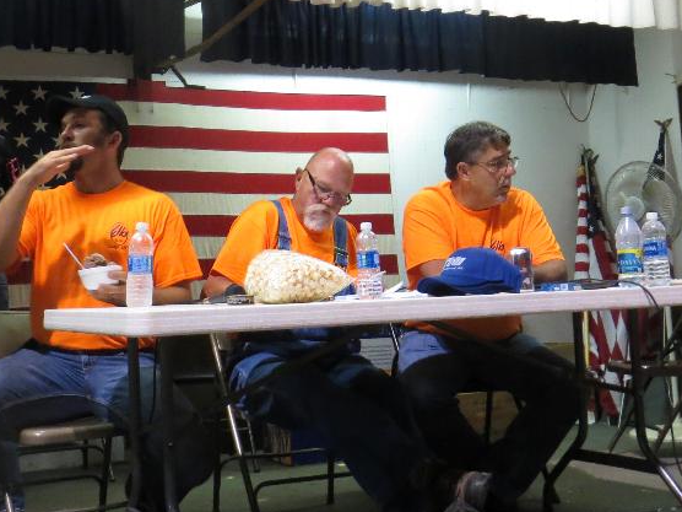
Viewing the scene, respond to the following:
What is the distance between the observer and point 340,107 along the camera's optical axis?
5.92 metres

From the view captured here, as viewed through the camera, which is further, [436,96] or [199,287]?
[436,96]

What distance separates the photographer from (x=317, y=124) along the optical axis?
5827mm

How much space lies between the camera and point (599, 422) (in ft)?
20.0

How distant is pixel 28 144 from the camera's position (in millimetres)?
4875

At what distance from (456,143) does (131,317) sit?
1.70 metres

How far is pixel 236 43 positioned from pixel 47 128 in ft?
3.98

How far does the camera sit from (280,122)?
573cm

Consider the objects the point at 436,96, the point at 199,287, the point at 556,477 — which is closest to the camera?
the point at 556,477

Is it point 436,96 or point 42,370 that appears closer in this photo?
point 42,370

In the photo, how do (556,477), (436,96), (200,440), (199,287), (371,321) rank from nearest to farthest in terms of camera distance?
(371,321)
(200,440)
(556,477)
(199,287)
(436,96)

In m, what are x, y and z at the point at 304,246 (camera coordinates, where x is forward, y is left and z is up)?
(2.99, 0.12, 0.03)

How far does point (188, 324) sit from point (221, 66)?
4005mm

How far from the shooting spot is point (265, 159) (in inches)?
222

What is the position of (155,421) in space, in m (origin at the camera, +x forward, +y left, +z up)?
(2.46, 0.52, -0.46)

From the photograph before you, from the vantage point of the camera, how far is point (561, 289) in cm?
258

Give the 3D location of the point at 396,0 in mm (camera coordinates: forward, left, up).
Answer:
(4455, -273, 1261)

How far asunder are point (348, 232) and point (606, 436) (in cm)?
292

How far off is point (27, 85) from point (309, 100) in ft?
5.91

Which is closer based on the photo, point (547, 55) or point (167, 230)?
point (167, 230)

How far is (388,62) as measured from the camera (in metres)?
5.88

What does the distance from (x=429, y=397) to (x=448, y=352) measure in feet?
0.57

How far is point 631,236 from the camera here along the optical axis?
9.48ft
